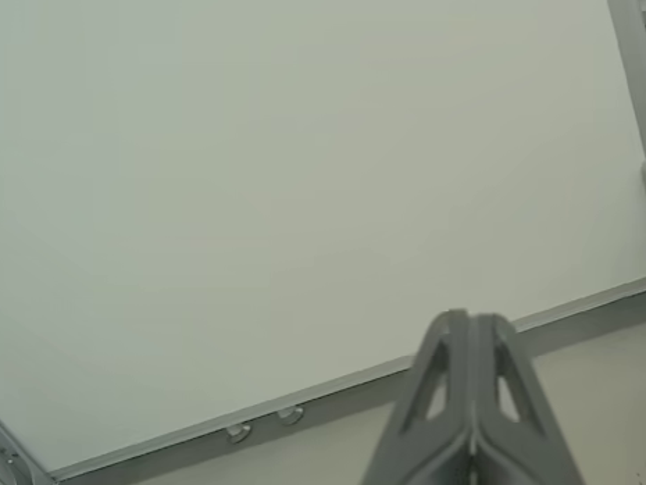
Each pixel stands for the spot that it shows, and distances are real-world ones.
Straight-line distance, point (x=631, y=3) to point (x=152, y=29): 19.7 inches.
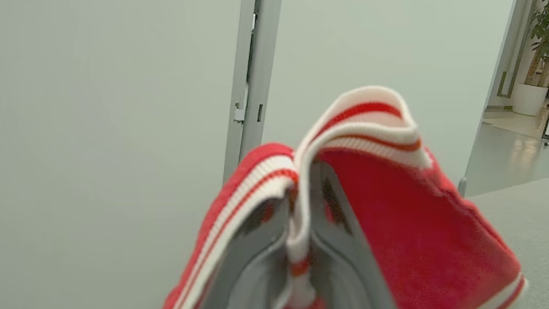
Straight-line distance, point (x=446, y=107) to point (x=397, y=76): 11.1 inches.
